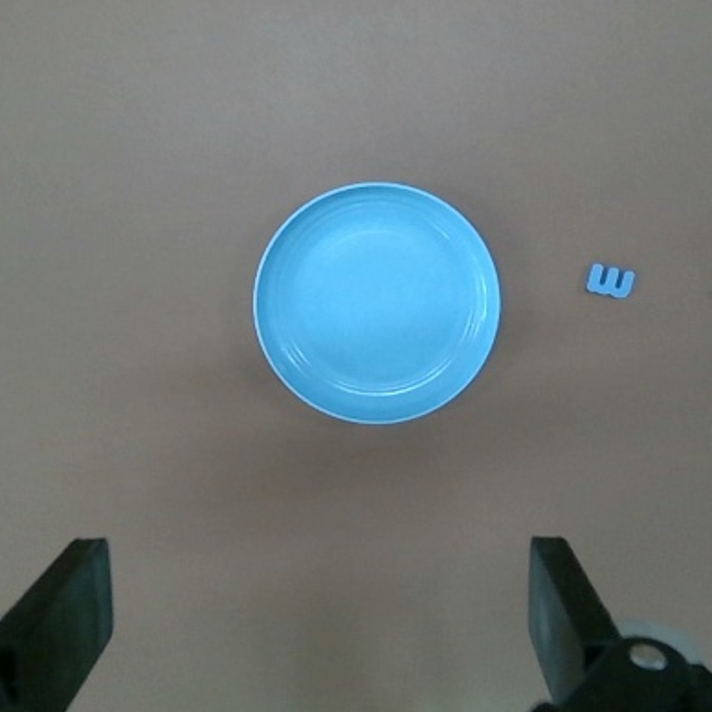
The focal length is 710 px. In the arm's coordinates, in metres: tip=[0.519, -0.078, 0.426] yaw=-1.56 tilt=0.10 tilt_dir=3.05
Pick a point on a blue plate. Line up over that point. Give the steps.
Blue plate: pixel (375, 281)
Where the gripper would land: (359, 265)
Offset right in the image ≈ 0.012 m
Offset up in the image ≈ -0.014 m
Image right, in the arm's axes = (cos(yaw), sin(yaw)) = (cos(-1.56), sin(-1.56)) = (0.011, -1.000)
Image up, in the arm's axes = (-sin(yaw), cos(yaw)) = (1.000, 0.011)
Move = offset right * image right + offset up * image up = 0.012 * (0.011, -1.000) + (-0.014) * (1.000, 0.011) = (-0.014, -0.012) m
Target = tip + move = (0.519, -0.078) + (-0.014, -0.012) = (0.505, -0.090) m
Length of the move = sqrt((-0.014)^2 + (-0.012)^2) = 0.018 m
Lined up before moving (within 0.02 m)? 0.018 < 0.02, so yes
